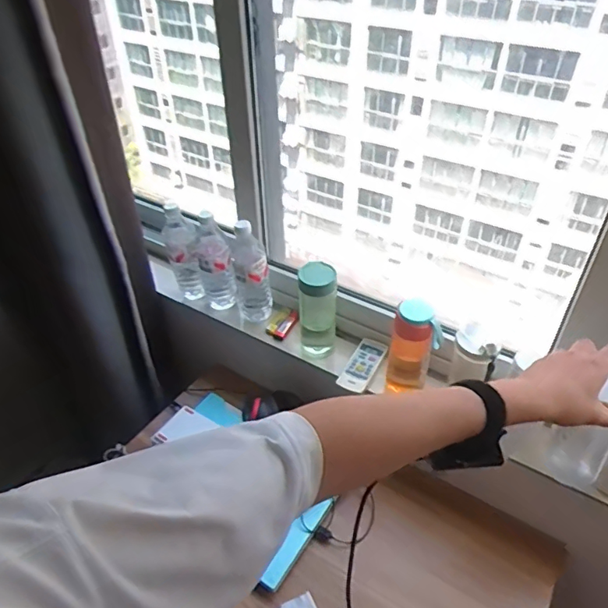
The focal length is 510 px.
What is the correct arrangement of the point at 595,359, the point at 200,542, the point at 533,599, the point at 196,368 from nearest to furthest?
the point at 200,542, the point at 595,359, the point at 533,599, the point at 196,368

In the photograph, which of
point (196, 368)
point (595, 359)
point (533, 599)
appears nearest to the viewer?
point (595, 359)

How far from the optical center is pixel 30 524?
240 mm

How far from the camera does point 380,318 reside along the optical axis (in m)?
1.04

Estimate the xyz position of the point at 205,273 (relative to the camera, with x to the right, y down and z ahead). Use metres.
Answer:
(-0.217, -0.068, 1.120)

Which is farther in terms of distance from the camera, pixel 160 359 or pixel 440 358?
pixel 160 359

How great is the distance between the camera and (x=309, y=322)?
102.3 centimetres

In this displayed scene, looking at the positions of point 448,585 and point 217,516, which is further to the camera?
point 448,585

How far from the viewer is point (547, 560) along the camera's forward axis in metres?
0.90

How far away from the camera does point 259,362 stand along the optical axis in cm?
114.8

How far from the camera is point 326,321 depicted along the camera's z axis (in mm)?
1028

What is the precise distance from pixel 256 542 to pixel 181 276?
888 mm

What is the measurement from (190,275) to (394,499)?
2.079 feet

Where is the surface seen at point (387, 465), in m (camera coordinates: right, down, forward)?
(0.070, 0.137, 0.432)

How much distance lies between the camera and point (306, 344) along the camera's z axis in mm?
1041

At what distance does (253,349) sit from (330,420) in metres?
0.74

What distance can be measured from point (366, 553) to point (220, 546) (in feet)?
2.17

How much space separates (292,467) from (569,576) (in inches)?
44.29

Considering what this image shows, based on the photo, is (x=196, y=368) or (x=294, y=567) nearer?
(x=294, y=567)

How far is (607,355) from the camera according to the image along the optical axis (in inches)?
21.68

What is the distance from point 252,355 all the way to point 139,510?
87.1 centimetres

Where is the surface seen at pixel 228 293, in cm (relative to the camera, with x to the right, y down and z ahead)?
(-16.7, -2.3, 113.4)

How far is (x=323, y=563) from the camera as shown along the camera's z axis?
88.1 cm
